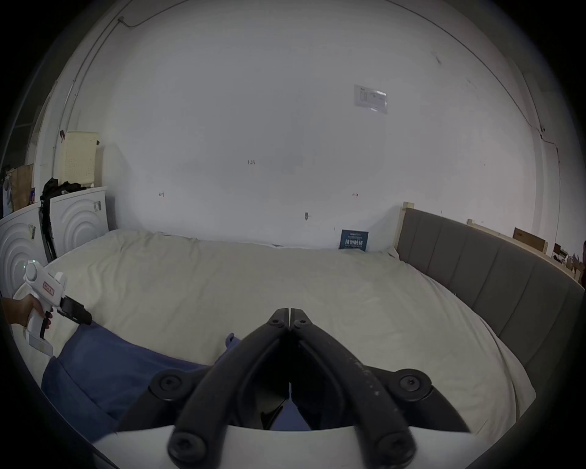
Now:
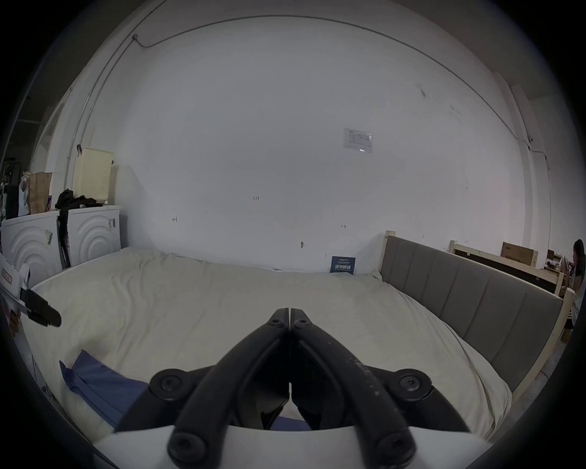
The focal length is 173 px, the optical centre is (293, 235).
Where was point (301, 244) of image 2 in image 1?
[305, 215]
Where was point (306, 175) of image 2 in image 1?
[311, 135]
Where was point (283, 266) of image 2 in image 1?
[285, 242]
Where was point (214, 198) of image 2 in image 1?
[203, 165]
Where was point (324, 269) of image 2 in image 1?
[333, 244]
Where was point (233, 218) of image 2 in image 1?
[225, 188]
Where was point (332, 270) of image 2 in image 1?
[342, 246]
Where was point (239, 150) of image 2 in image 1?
[231, 110]
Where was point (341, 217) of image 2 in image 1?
[353, 185]
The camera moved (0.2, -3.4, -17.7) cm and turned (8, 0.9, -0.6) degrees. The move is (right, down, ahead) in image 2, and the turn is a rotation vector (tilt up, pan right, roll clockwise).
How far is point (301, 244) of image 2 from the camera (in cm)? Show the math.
In image 1: (305, 215)
Lens distortion: small
With the camera's turn undone = (305, 215) rotated by (-8, -0.9, 0.6) degrees = (302, 239)
Parallax in y = 239 − 244 = -5 px, too small to triangulate
Depth ≈ 117.4 cm
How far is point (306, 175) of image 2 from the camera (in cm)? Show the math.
In image 1: (311, 135)
Lens distortion: too large to triangulate
Depth ≈ 111.2 cm
